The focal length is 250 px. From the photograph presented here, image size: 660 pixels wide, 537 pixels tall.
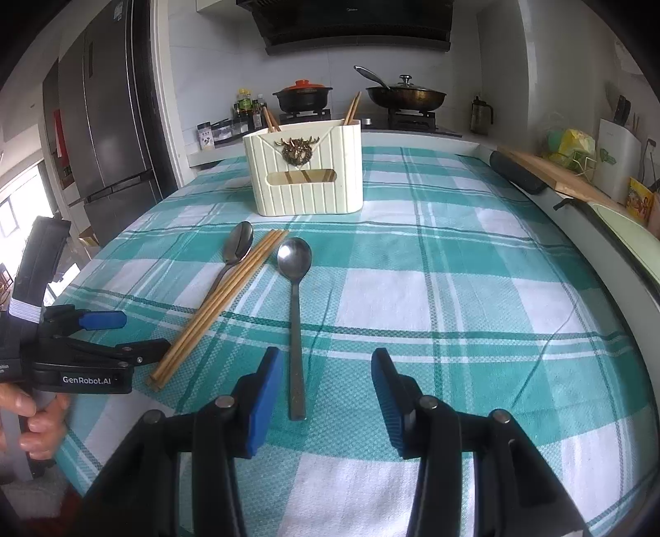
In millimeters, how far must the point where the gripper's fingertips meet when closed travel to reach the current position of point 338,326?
69

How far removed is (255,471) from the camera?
11.4cm

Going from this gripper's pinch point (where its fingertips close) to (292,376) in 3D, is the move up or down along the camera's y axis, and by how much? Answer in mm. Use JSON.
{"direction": "down", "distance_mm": 26}

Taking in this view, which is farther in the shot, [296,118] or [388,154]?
[296,118]

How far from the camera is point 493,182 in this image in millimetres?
452

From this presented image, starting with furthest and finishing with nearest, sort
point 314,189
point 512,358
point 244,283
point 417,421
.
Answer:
1. point 314,189
2. point 244,283
3. point 512,358
4. point 417,421

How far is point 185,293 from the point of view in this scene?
24.6cm

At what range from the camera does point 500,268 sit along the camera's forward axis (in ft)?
0.762

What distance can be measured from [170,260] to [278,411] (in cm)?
26.5

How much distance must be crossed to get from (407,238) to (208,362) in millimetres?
248

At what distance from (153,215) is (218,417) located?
553 mm

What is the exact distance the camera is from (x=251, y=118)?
3.379 ft

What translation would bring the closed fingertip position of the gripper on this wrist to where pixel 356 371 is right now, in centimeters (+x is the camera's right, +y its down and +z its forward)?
(2.0, 2.2, 3.6)

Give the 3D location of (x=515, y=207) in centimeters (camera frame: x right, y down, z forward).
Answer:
(34.8, -14.3, 35.1)

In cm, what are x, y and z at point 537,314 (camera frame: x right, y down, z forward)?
(20.0, 2.8, 17.7)

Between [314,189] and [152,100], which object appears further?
[152,100]

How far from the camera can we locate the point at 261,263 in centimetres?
26.8

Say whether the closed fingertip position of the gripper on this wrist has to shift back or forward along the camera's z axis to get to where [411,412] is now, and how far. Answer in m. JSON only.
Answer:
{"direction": "back", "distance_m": 0.058}

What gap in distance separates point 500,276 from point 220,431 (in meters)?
0.275

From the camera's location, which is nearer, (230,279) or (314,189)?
(230,279)

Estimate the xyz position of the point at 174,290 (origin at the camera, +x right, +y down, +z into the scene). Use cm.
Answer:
(-17.1, 0.5, 25.0)

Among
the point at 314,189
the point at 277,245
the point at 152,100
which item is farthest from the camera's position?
the point at 152,100

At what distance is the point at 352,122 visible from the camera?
35.0cm

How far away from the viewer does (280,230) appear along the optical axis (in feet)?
1.042

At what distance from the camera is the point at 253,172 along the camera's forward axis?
0.321 metres

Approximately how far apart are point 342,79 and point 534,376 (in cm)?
138.1

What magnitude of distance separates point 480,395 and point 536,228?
0.328m
